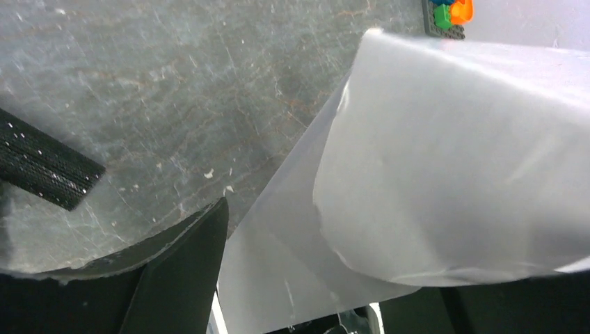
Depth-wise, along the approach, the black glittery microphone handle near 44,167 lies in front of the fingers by 0.047 m.
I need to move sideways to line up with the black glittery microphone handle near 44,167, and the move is 0.168 m left.
